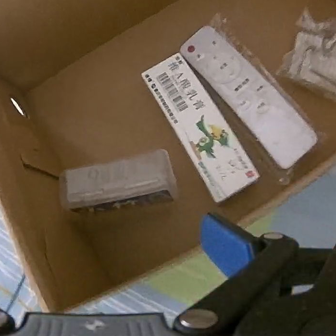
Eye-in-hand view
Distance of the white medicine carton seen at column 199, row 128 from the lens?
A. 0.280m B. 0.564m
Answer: A
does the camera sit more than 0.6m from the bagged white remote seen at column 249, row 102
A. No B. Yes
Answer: A
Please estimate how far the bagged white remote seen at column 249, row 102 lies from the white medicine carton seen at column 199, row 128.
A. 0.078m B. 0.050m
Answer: B
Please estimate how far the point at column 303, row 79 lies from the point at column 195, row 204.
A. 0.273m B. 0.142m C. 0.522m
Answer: B
